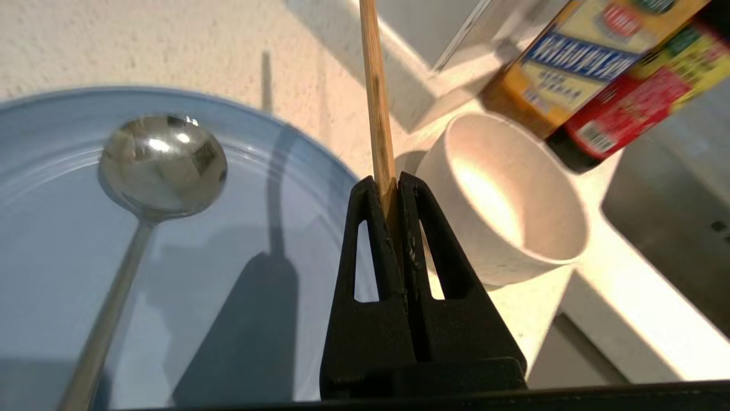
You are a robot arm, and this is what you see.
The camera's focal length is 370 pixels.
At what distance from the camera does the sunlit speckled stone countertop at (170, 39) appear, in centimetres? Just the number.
23.9
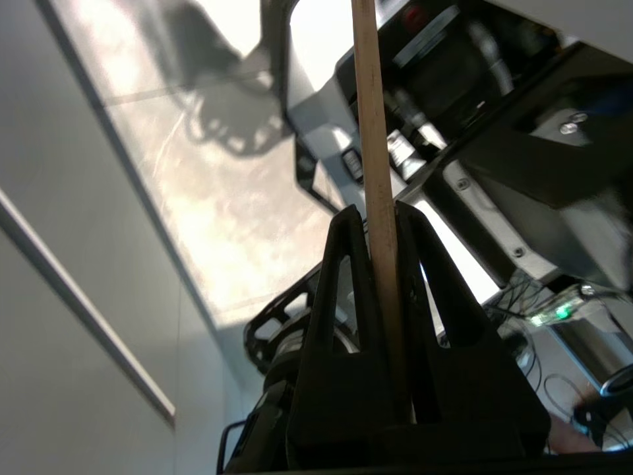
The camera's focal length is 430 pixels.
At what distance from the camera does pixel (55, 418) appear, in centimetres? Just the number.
41.0
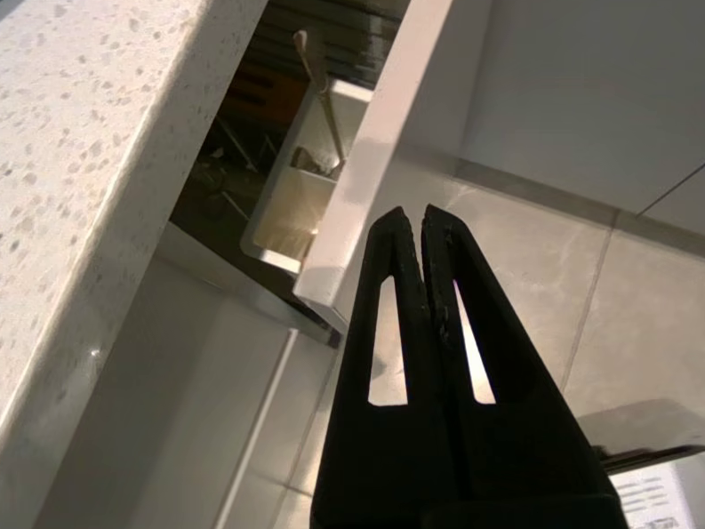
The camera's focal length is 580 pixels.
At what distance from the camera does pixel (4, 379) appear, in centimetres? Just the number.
17.1
